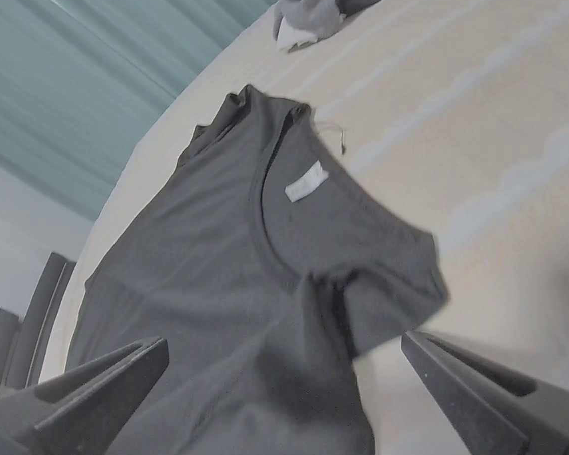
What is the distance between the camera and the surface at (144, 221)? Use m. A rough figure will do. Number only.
0.39
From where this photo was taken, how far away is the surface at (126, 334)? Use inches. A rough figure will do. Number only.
10
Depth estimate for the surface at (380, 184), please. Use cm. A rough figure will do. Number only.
14
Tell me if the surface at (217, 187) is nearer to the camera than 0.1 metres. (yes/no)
No.
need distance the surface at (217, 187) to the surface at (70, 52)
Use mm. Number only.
1788
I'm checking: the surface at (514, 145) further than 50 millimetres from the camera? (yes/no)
Yes.
